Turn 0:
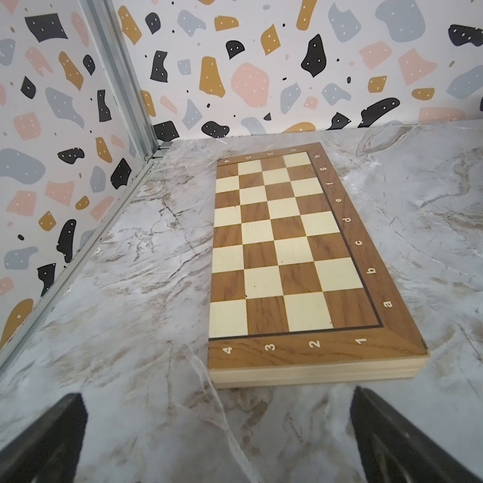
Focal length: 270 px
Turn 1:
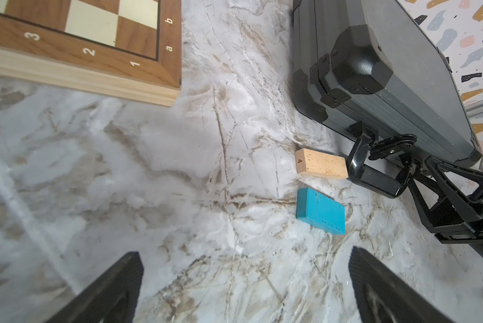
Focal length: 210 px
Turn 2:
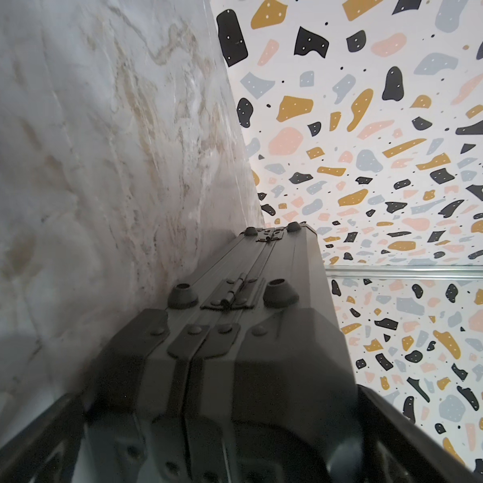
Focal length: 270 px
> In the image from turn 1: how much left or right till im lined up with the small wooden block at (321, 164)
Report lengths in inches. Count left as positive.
-3.4
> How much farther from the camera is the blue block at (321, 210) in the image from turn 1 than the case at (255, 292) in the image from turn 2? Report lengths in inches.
3.0
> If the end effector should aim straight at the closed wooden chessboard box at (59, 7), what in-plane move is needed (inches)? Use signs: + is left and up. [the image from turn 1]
[4.5, 3.8]
